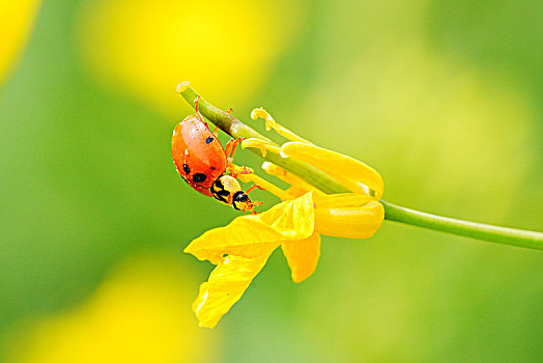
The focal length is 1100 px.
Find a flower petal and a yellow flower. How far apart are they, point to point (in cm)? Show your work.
Flower petal: at (257, 230), depth ≈ 7.3 cm
Yellow flower: at (286, 226), depth ≈ 7.3 cm
Gap in the image plane ≈ 0.2 cm
Depth gap = 7.3 - 7.3 = 0.0 cm
Straight-line distance = sqrt(gap in the image plane^2 + depth gap^2) = sqrt(0.2^2 + 0.0^2) = 0.2 cm
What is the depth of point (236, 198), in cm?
9.3
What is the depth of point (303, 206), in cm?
7.4
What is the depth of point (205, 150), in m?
0.088
